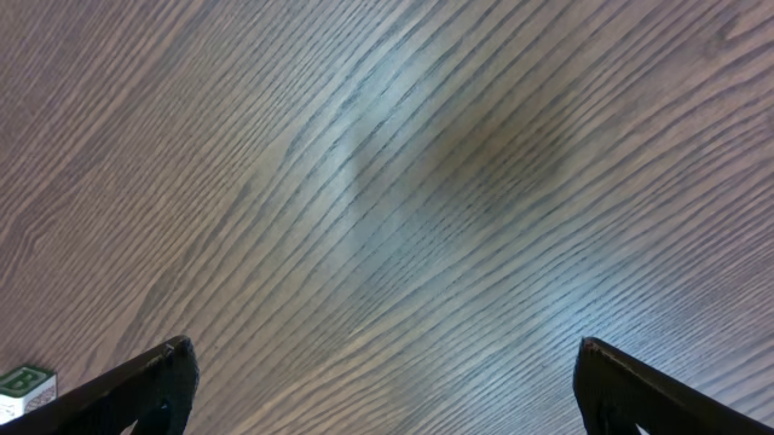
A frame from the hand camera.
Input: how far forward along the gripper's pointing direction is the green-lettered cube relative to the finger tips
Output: 14.8 cm forward.
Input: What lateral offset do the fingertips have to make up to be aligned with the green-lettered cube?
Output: Just about 27.7 cm to the left.
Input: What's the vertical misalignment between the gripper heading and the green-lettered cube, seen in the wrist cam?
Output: Just 17.2 cm down.
